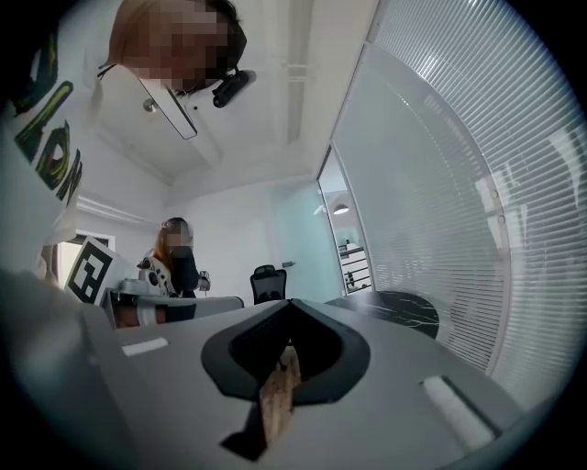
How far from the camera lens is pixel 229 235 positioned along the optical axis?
2.197 meters

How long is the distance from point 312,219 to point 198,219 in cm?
203.7

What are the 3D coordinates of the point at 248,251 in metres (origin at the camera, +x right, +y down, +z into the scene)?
(-0.726, 0.319, 2.157)

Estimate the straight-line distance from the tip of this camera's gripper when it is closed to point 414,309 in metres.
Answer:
0.897

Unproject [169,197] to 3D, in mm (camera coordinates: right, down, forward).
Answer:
(-2593, -719, 2285)

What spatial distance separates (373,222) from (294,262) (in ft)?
4.378

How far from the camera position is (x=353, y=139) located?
1.085 m

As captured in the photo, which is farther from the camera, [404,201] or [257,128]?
[257,128]

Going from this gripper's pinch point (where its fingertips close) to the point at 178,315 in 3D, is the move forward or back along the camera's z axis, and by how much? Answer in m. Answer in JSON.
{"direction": "back", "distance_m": 0.023}

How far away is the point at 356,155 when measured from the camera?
3.700ft

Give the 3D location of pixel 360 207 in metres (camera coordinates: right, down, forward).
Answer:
(0.667, -0.239, 1.276)

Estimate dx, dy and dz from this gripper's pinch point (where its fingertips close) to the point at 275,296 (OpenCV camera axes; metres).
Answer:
(-0.225, 0.790, 1.618)

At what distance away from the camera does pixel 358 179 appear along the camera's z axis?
3.970 ft

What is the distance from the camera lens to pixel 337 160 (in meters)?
1.467

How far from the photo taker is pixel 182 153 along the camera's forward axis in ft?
6.732

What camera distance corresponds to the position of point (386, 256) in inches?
40.07

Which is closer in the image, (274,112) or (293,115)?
(274,112)

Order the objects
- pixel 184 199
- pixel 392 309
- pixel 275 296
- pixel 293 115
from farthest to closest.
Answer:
pixel 184 199 → pixel 293 115 → pixel 275 296 → pixel 392 309

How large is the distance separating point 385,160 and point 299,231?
1.604 metres

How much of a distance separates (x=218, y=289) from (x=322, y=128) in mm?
2843

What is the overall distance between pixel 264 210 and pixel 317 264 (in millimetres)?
1247

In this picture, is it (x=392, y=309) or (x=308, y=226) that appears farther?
(x=308, y=226)

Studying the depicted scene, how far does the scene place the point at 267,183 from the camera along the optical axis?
237.4 cm

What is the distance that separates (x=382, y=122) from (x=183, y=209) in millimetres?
3159

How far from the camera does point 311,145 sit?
6.854ft

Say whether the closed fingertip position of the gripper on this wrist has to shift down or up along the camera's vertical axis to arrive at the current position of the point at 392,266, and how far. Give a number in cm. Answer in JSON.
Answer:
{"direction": "down", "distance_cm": 22.5}

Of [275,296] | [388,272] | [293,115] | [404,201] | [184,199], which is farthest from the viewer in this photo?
[184,199]
